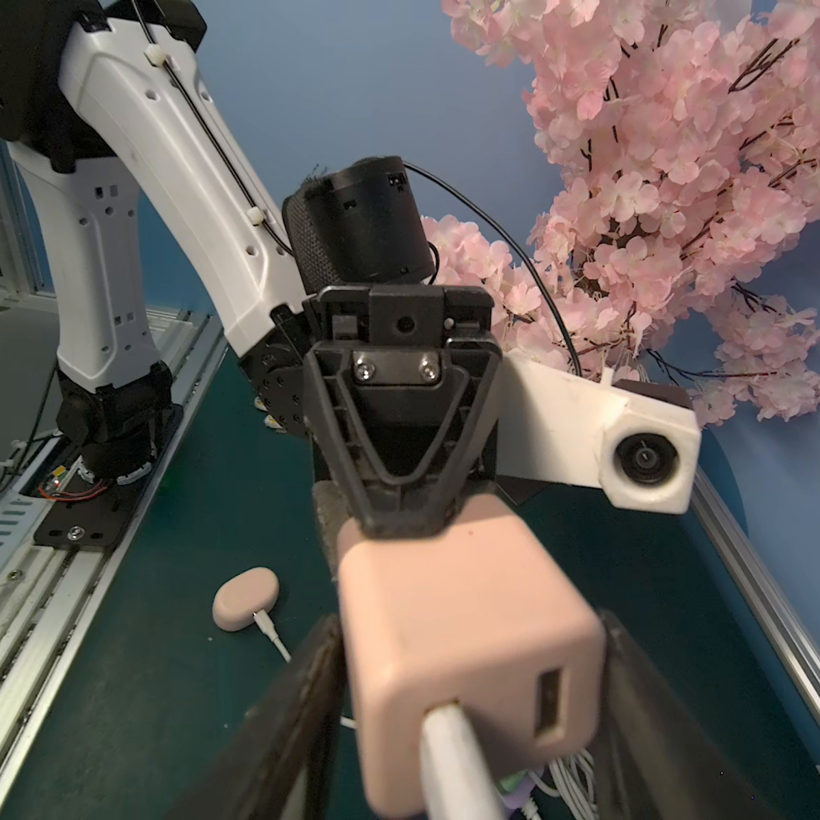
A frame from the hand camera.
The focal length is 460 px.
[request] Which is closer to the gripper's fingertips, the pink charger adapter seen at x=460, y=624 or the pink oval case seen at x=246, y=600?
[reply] the pink charger adapter
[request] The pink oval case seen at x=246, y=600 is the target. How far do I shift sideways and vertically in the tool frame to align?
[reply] 20.9 cm left; 29.0 cm down
